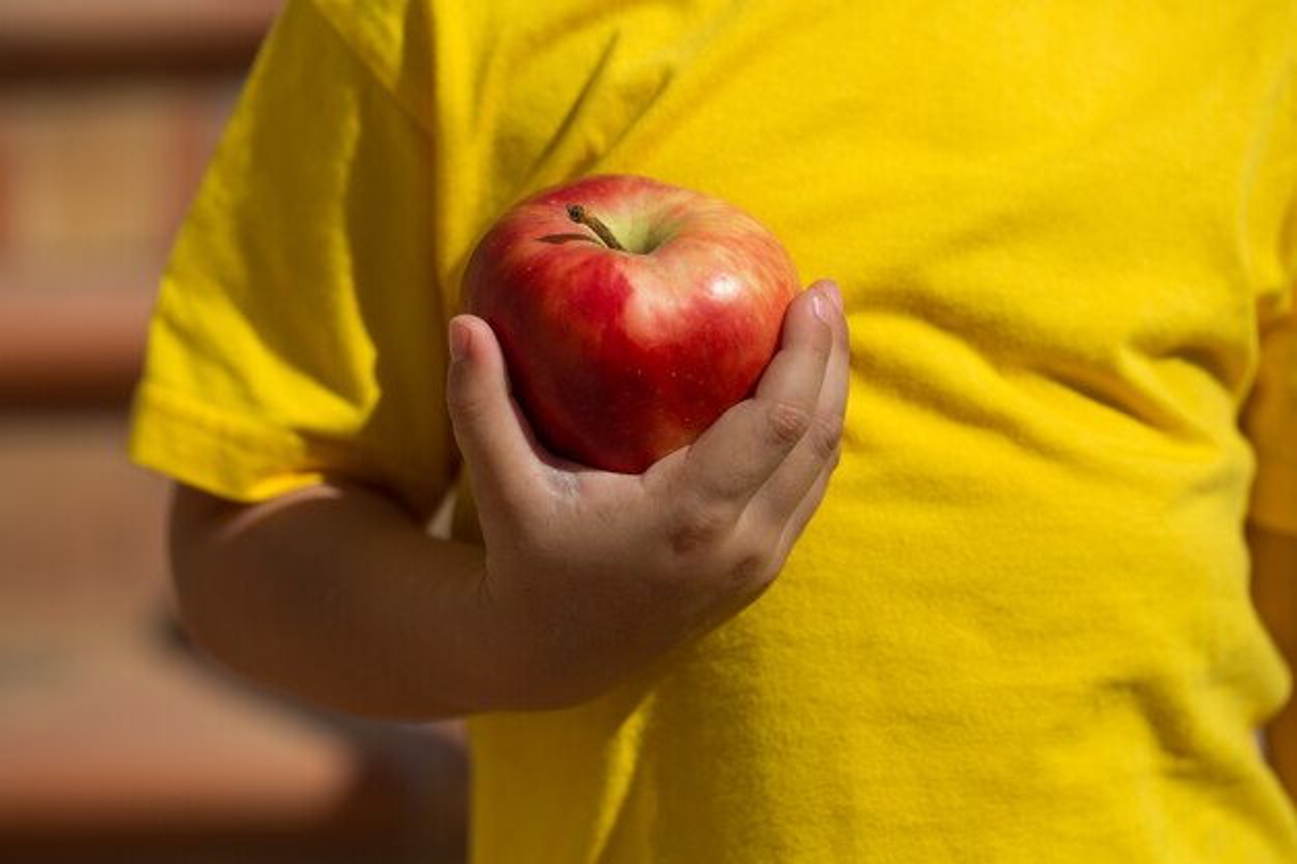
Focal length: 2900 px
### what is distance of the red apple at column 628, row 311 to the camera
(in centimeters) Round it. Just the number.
64

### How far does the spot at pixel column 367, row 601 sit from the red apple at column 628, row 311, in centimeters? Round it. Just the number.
12

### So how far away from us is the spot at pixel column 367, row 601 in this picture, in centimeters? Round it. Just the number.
71

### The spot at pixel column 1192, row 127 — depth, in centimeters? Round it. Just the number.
72

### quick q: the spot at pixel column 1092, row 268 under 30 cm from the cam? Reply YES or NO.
NO

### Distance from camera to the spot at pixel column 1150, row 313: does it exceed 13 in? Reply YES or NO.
YES

